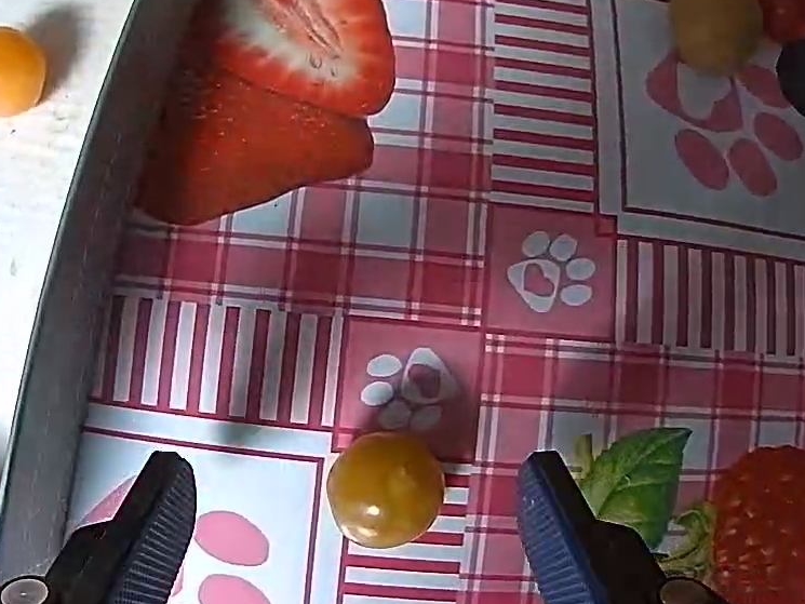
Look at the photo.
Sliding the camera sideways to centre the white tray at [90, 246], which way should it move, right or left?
left
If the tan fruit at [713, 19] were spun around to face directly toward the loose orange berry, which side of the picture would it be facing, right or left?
left
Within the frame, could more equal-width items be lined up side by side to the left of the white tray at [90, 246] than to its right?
no
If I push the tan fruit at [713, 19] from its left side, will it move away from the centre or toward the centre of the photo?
away from the centre
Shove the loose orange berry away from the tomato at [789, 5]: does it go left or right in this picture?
left
